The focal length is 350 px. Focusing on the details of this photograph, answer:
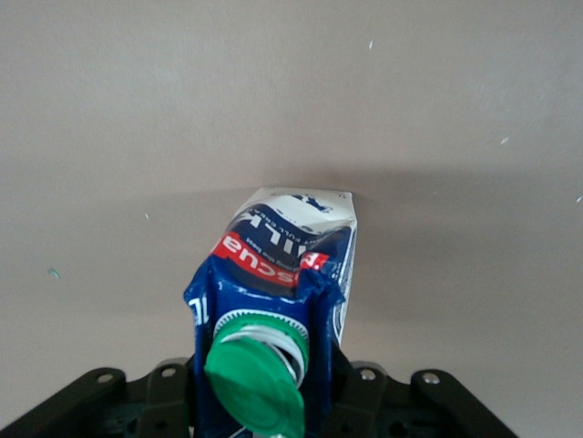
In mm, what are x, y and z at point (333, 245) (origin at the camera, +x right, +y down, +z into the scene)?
(17, 10, 154)

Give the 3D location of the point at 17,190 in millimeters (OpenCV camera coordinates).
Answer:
(-237, -28, 299)

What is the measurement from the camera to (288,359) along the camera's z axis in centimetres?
11.1

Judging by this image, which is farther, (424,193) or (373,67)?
(424,193)

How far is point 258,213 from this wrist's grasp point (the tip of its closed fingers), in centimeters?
6.9

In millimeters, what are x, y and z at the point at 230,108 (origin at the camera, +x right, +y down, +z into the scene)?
(-51, -91, 280)

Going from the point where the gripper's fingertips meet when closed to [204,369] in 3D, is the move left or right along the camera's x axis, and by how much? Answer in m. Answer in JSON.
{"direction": "left", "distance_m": 0.019}

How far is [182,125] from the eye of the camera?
0.284m

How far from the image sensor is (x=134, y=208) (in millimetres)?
302

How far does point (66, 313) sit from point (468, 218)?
0.375 meters

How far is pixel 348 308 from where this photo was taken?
0.323 m

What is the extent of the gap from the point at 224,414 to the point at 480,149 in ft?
0.892

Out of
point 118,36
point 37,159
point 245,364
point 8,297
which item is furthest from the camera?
point 8,297

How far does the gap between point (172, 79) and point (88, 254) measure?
0.557 feet

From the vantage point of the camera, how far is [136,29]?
10.48 inches

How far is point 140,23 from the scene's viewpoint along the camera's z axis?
10.43 inches

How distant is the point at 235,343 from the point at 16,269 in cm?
31.4

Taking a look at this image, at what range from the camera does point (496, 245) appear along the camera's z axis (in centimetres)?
30.5

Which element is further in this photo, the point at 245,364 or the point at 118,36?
the point at 118,36

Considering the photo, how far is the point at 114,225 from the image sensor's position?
0.306m

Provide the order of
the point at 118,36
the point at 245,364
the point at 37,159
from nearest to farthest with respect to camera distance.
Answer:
the point at 245,364
the point at 118,36
the point at 37,159

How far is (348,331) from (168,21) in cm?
29.9

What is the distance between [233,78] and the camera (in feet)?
0.899

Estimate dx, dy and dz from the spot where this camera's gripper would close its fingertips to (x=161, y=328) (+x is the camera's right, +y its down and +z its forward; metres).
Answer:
(-0.115, 0.038, 0.168)

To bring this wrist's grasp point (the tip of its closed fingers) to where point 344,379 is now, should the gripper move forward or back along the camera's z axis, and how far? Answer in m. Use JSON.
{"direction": "back", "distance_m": 0.046}

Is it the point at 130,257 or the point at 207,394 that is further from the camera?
the point at 130,257

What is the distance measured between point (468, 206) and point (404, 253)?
6.6cm
